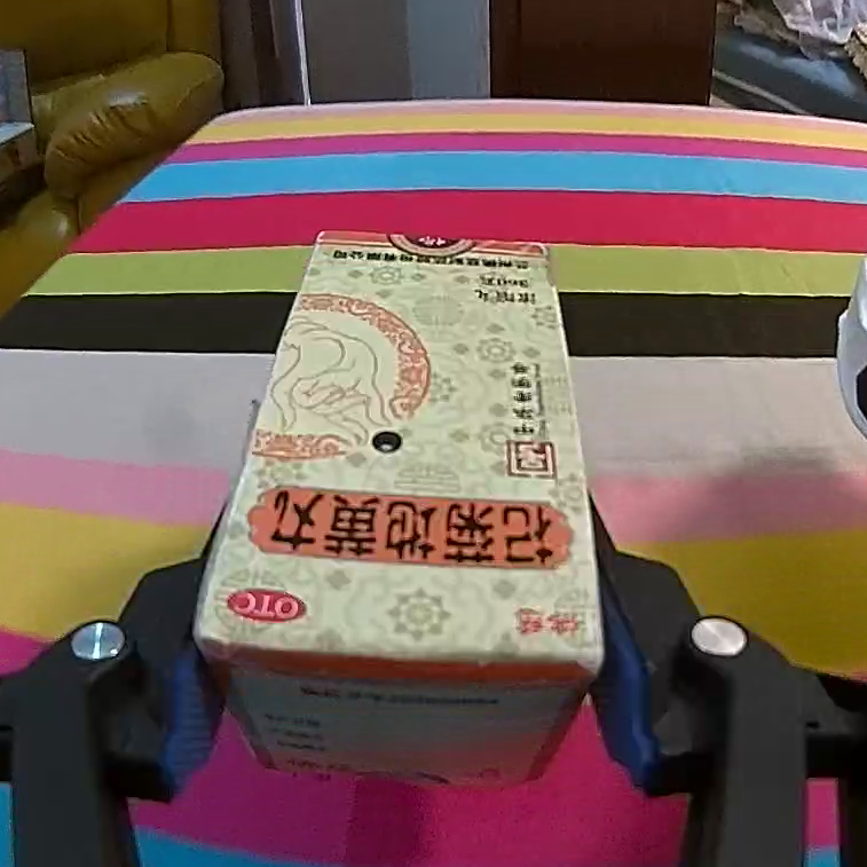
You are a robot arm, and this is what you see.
- From this photo, how wide is the box at pixel (396, 609)? Use a full sentence.
- From the image, the width of the box at pixel (396, 609) is estimated at 0.05 m.
- How far does the camera sit from the box at pixel (396, 609)? Use a full sentence.
- The image puts the box at pixel (396, 609) at a depth of 0.08 m.
